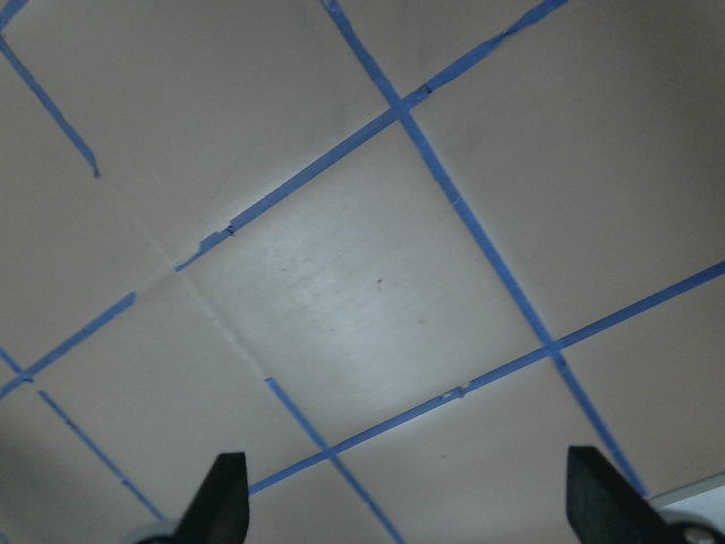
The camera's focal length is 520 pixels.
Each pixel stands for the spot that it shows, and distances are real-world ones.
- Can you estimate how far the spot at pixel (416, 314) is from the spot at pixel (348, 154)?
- 5.9 inches.
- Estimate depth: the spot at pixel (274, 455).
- 21.5 inches.
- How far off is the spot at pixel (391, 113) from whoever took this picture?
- 15.8 inches.
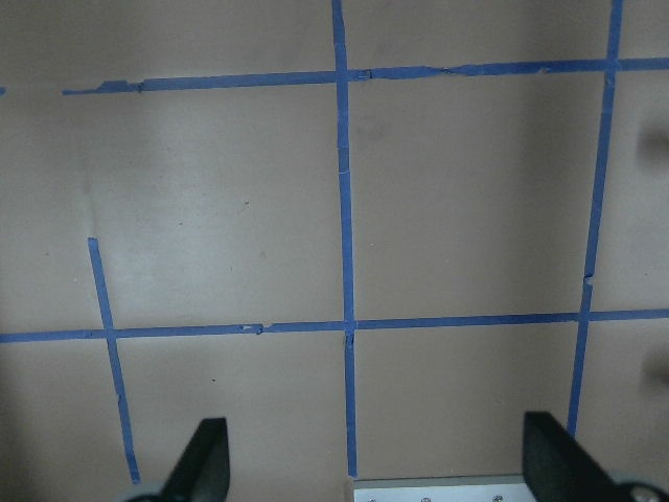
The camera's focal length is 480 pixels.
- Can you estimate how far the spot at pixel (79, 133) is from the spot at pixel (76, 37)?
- 3.2 inches.
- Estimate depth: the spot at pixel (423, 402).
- 20.5 inches.
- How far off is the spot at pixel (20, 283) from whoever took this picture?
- 18.9 inches.
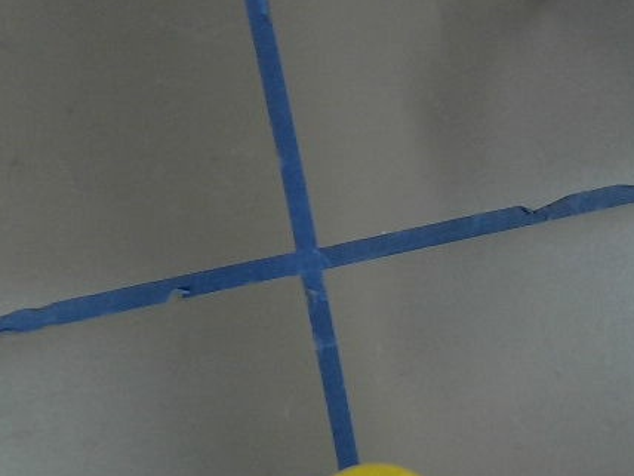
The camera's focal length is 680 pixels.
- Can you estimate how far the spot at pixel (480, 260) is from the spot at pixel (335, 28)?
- 4.9 inches.
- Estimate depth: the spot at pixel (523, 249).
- 12.7 inches.
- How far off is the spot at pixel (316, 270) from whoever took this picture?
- 12.2 inches.
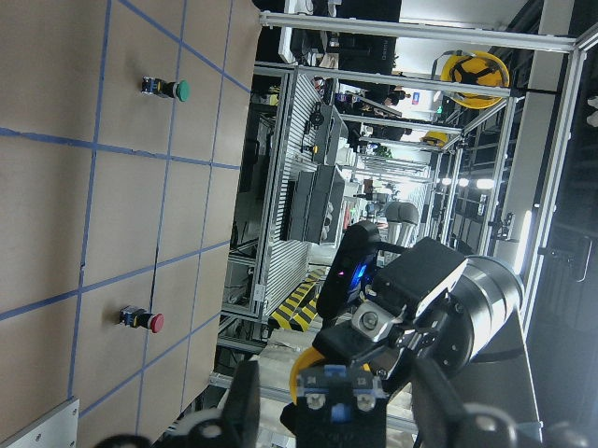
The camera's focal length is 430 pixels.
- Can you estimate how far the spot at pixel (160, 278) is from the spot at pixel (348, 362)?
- 33.6 inches.
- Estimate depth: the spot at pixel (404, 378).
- 10.1 inches.
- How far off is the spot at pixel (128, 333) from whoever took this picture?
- 35.1 inches.
